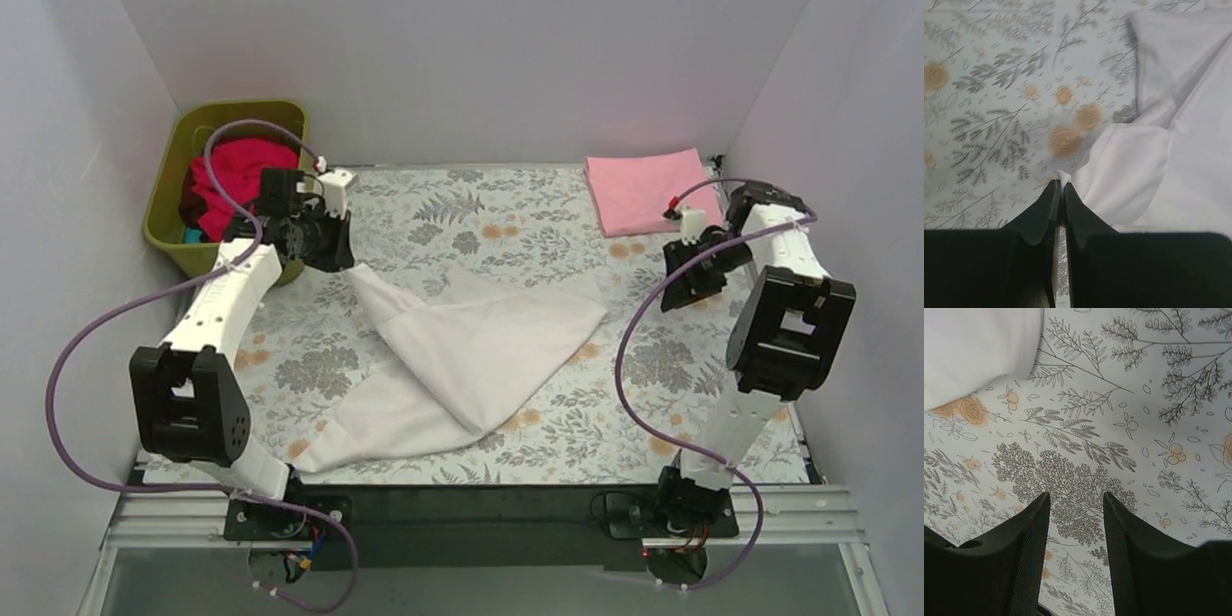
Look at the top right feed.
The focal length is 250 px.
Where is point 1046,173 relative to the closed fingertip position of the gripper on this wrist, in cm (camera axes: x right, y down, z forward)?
(-2.8, 0.4, 15.1)

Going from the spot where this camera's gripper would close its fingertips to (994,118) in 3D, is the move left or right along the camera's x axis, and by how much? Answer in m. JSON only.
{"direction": "left", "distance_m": 0.084}

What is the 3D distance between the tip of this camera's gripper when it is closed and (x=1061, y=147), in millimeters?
154

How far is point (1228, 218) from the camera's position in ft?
1.041

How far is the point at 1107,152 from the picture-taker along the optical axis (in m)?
0.241

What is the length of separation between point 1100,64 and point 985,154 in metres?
0.170

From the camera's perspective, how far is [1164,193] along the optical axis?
289mm

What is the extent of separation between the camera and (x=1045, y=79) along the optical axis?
0.943 ft

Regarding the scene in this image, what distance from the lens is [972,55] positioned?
0.882 ft

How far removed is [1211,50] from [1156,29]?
0.215ft

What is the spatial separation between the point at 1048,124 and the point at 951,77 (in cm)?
11.8

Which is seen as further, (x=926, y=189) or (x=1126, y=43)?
(x=1126, y=43)

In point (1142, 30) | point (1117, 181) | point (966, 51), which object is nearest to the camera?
point (1117, 181)

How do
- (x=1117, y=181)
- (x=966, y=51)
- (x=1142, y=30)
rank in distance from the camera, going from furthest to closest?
(x=1142, y=30), (x=966, y=51), (x=1117, y=181)

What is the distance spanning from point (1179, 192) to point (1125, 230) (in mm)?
77

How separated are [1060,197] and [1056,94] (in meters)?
0.198

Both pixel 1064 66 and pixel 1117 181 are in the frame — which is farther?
pixel 1064 66

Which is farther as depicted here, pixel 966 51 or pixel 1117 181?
pixel 966 51

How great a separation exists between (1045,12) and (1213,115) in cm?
22.1

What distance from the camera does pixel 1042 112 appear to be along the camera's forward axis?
11.46 inches

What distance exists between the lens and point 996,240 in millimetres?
32

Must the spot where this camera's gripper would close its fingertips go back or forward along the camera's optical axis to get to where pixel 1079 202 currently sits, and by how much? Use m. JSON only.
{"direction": "back", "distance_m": 0.043}

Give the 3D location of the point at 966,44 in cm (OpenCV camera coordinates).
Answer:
(-12.1, -11.9, 26.6)

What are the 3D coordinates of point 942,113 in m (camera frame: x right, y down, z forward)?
(-0.150, -0.045, 0.269)

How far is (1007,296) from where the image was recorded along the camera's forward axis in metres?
0.030

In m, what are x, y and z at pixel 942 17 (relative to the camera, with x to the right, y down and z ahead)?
(-0.144, -0.145, 0.258)

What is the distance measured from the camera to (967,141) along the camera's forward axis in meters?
0.278
